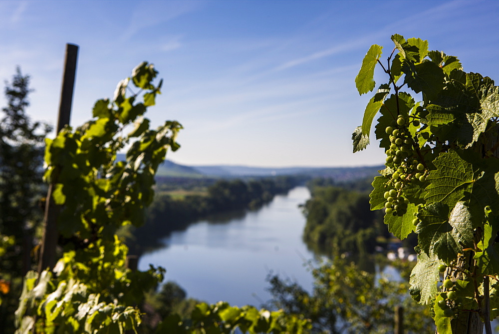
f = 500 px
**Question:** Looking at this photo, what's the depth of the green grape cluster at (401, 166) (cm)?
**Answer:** Around 75.8 centimeters.

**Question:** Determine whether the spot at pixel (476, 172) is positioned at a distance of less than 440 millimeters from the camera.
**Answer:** No

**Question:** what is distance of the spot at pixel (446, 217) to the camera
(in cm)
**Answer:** Its depth is about 75.5 centimeters.

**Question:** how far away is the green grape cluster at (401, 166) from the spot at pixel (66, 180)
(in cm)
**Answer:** About 52.9 centimeters, straight-line.

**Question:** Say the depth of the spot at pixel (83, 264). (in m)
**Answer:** Close to 0.815 meters.

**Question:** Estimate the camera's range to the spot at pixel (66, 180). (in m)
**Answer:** It's roughly 0.808 meters from the lens.

